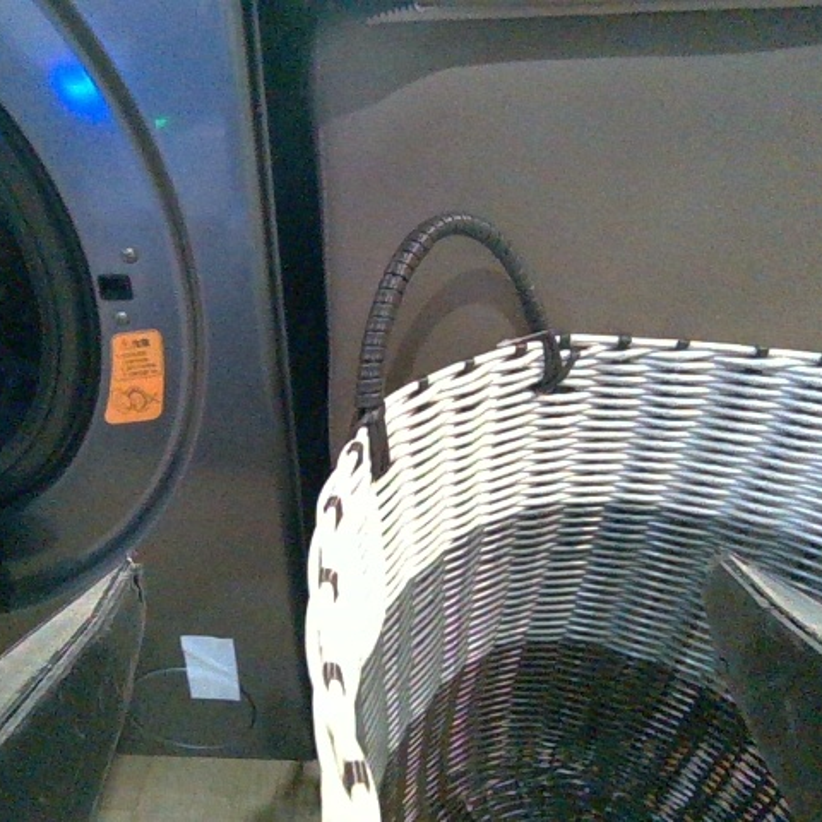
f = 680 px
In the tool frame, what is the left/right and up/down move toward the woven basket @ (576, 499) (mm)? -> Shift 112 millimeters right and 151 millimeters down.
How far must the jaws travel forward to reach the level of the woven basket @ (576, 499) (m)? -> 0.221 meters along the approach axis.
